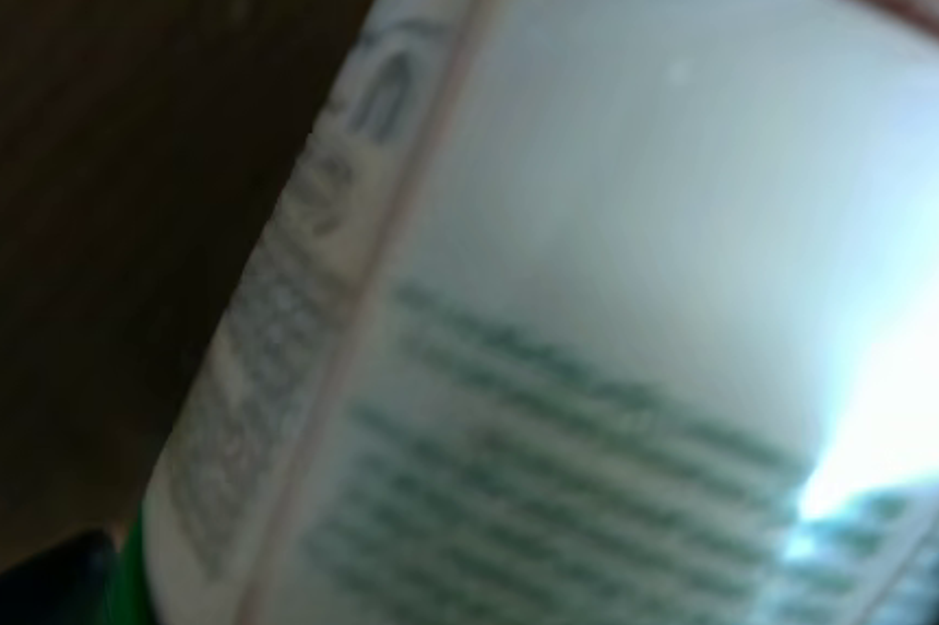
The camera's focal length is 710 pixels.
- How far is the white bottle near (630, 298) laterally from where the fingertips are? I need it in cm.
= right: 1.4
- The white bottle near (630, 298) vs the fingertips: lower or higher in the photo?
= higher
